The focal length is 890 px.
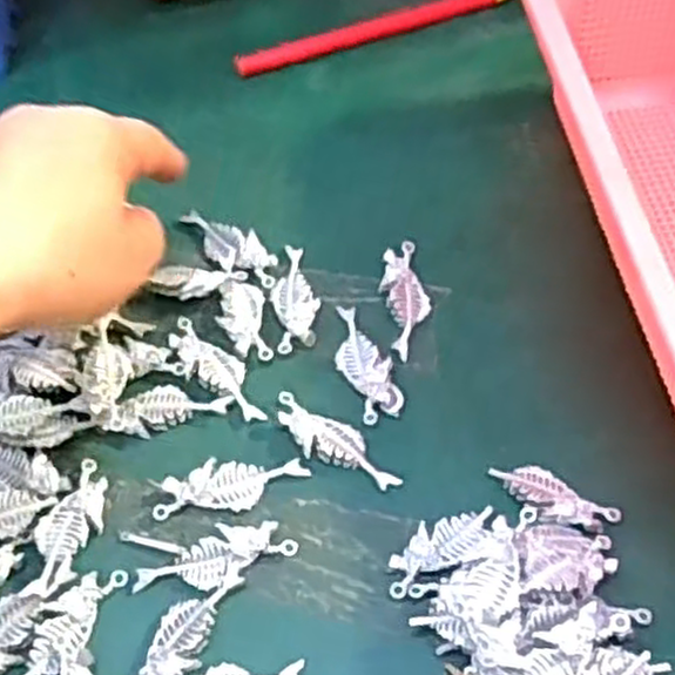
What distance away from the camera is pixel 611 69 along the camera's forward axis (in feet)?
1.456

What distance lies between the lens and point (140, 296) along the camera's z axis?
1.273 feet

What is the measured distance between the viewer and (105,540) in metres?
0.324

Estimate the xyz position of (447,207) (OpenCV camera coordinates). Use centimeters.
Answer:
(5.1, -6.0, 41.2)

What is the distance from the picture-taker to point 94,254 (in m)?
0.287

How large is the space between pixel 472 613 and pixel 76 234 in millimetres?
173

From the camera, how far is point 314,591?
0.315 metres

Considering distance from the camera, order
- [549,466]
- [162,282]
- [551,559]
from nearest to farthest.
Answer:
1. [551,559]
2. [549,466]
3. [162,282]

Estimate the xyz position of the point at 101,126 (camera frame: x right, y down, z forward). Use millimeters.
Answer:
(-78, -70, 296)

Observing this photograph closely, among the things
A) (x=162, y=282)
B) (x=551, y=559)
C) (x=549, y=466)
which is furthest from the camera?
(x=162, y=282)

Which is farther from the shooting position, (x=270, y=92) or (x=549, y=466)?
(x=270, y=92)

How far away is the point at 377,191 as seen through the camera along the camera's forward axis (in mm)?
418

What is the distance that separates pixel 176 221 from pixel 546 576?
0.747 ft

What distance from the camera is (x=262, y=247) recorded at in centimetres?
39.6

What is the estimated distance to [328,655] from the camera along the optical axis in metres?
0.302

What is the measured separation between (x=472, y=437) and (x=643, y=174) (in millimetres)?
158

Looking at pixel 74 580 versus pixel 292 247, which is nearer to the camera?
pixel 74 580

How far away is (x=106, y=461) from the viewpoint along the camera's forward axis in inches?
13.49

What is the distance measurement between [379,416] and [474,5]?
26.2 centimetres

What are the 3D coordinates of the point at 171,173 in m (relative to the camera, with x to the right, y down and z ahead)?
(-0.066, -0.065, 0.356)

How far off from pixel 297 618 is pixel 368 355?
0.358ft

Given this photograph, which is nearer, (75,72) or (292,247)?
(292,247)

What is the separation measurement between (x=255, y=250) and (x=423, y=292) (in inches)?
3.02
